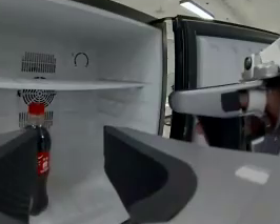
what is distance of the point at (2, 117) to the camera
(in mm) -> 280
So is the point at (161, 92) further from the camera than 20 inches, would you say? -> no
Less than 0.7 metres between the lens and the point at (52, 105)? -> yes
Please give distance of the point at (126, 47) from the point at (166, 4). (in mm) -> 3210
